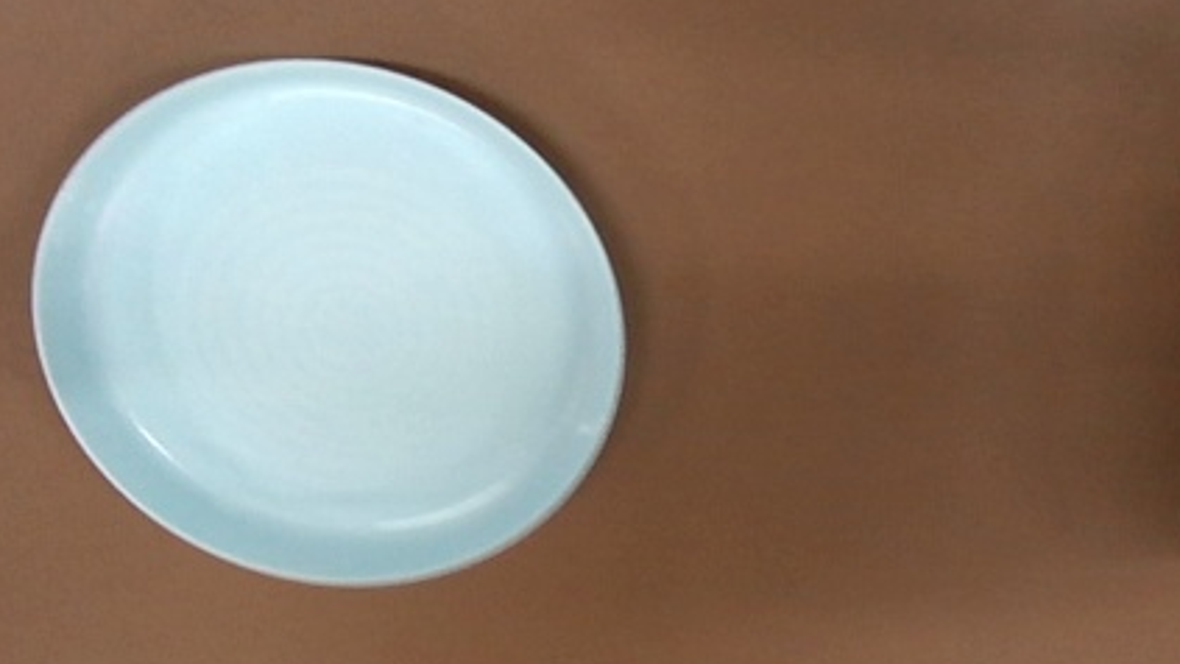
Verify: width of the plate at (327, 308) > 80 mm? Return a boolean.
Answer:
True
Depth reading at the plate at (327, 308)?
Answer:
Around 362 mm
